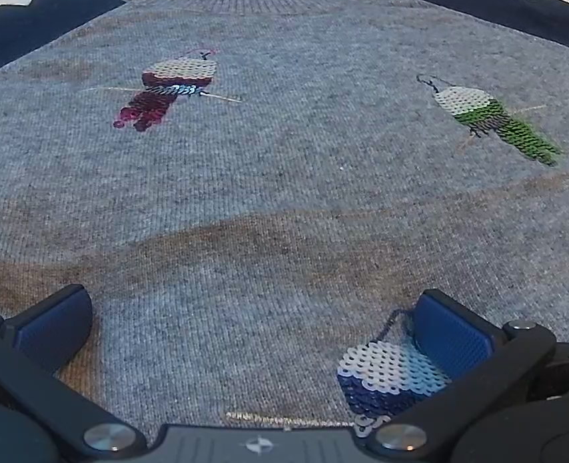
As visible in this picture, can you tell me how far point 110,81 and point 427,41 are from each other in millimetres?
181

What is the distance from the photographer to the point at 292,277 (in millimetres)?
148

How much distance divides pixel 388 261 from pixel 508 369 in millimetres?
76

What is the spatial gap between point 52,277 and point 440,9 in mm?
303

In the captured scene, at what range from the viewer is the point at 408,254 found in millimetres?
157

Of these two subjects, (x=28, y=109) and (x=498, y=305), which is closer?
(x=498, y=305)

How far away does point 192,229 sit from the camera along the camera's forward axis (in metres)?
0.158

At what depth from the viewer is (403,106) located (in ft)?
0.711

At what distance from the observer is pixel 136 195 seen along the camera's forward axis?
6.53 inches

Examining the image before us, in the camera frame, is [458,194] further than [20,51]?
No

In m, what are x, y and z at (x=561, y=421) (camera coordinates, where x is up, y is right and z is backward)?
(-0.029, 0.041, -0.062)

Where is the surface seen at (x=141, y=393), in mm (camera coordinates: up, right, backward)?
(-42, -35, -118)

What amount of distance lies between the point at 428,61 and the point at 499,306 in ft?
0.515

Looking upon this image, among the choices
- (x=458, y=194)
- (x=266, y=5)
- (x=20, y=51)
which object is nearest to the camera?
(x=458, y=194)

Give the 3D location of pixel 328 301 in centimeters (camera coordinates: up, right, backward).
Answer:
(-2.0, 1.3, -14.3)

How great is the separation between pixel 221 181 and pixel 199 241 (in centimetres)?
2.9

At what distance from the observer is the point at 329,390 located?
0.123 m

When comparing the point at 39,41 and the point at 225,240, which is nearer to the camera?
the point at 225,240

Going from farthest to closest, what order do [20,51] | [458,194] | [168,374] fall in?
1. [20,51]
2. [458,194]
3. [168,374]

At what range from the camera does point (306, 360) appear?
12.9 cm

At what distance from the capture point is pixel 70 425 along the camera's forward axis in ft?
0.207

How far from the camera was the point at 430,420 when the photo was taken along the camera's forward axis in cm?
6.8

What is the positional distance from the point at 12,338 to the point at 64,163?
3.94 inches
